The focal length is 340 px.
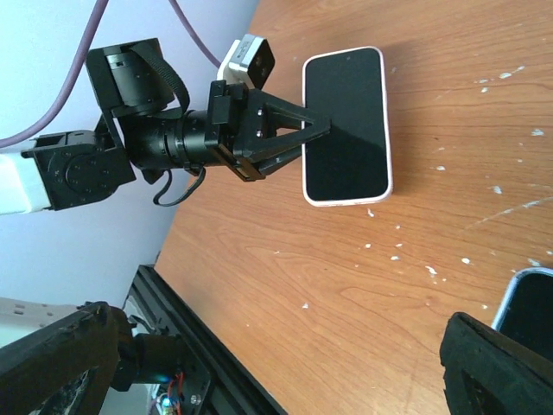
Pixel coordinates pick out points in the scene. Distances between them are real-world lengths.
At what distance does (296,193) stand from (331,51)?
7.97 inches

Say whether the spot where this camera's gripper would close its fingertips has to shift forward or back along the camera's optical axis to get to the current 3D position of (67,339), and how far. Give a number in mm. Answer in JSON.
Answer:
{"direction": "back", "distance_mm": 21}

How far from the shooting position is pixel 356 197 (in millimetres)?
284

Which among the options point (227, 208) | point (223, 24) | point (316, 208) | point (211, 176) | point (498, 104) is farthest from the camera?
point (223, 24)

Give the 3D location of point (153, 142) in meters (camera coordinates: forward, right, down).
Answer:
(0.327, -0.119, -0.062)

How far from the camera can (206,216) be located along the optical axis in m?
0.573

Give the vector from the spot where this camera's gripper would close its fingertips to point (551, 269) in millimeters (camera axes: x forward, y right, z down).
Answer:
(107, 165, 6)

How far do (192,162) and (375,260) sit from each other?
0.197 m

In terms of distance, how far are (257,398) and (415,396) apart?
0.612ft

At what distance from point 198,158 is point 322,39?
28.2 cm

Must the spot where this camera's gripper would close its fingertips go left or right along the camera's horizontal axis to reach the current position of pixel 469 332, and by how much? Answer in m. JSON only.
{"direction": "right", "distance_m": 0.045}

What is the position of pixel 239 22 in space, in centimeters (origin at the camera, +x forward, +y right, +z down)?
(77.2, -8.3, -42.2)

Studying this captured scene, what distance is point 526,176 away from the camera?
22.9cm

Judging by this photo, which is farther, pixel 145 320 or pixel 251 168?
pixel 145 320

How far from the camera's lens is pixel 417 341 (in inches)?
9.79

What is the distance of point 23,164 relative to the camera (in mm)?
285

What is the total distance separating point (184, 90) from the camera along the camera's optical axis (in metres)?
0.306

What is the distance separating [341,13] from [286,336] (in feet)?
1.389

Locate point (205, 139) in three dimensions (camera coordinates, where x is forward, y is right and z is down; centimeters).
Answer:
(28.5, -6.0, -5.6)

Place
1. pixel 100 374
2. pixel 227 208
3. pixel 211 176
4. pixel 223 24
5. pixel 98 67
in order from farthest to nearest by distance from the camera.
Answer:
1. pixel 223 24
2. pixel 211 176
3. pixel 227 208
4. pixel 98 67
5. pixel 100 374

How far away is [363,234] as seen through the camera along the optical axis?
317mm

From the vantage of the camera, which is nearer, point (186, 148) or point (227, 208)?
point (186, 148)

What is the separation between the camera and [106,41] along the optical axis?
2.070ft

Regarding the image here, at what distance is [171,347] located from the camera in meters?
0.459

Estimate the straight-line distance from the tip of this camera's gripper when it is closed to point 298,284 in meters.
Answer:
0.270

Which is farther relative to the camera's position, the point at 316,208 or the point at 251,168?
the point at 316,208

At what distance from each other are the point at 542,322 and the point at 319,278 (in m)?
0.186
